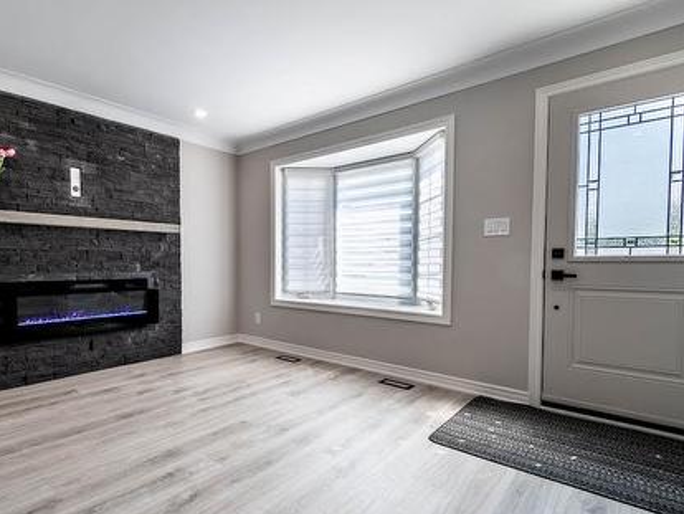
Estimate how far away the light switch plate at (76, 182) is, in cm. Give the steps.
Opposite edges: (75, 166), (75, 197)
Actual size ≈ 28.7 cm
Size in pixels = 197 - 166 = 31 px
Focal length ≈ 370 px
Depth = focal length × actual size / size in pixels = 370 × 28.7 / 31 = 342.5 cm
